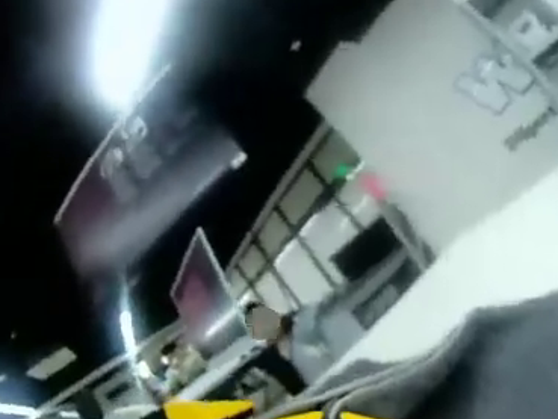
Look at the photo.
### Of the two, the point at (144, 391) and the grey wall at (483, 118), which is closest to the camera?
the grey wall at (483, 118)

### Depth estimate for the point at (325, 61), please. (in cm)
300 cm

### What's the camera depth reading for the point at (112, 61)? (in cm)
153 cm

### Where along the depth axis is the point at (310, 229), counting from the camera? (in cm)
461 cm

